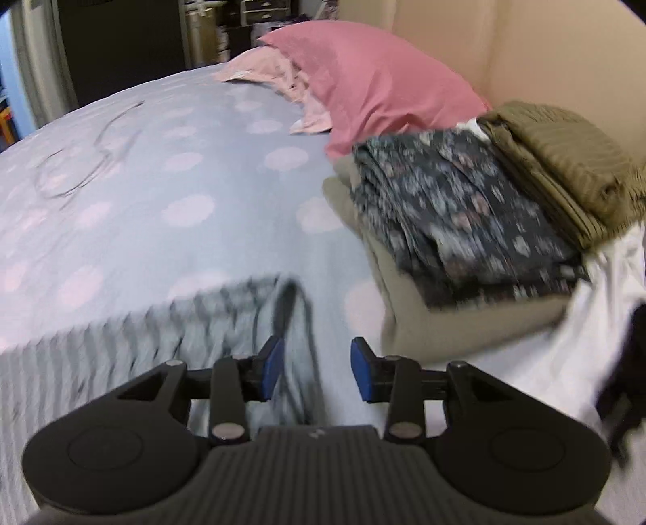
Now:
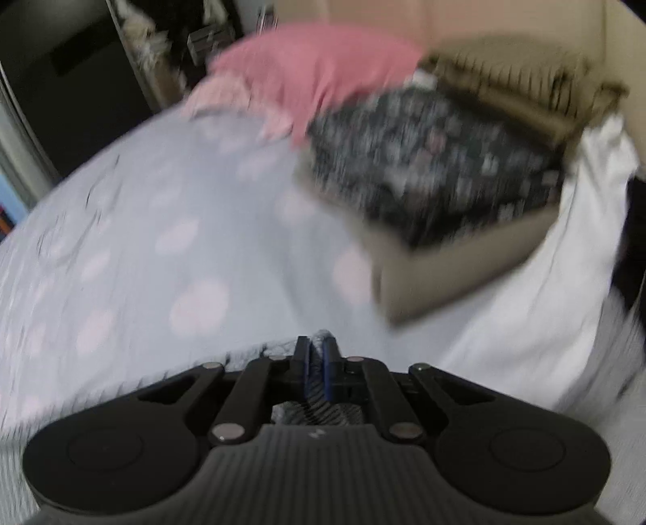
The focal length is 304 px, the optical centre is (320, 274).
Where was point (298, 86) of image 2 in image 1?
[350, 92]
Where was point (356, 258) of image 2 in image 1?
[371, 292]
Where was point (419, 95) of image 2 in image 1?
[470, 150]
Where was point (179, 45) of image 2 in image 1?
[233, 2]
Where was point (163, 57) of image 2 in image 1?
[213, 9]
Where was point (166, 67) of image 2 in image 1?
[213, 19]
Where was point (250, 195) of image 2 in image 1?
[274, 190]
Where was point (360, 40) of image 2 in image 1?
[421, 65]
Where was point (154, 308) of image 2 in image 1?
[151, 282]
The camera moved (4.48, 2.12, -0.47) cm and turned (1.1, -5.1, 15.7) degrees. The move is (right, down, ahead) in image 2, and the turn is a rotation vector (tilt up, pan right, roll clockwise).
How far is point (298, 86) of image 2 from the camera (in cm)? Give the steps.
Same point in image 1: (350, 92)
Lens distortion: too large to triangulate
Depth ≈ 46.1 cm
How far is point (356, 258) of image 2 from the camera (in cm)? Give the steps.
Same point in image 1: (371, 292)
Lens distortion: small
With the camera's turn undone = (371, 292) rotated by (-1.1, 5.1, -15.7) degrees = (403, 280)
Shift in x = 403 - 356 = 47 px
Pixels from centre = 403 - 320 = 83 px
Depth = (focal length × move right - pixels from centre × move ahead) / shift = (304 × 4.48 - 83 × (-0.47)) / 47 = (1361.92 - (-39.01)) / 47 = 1400.93 / 47 = 29.8 cm
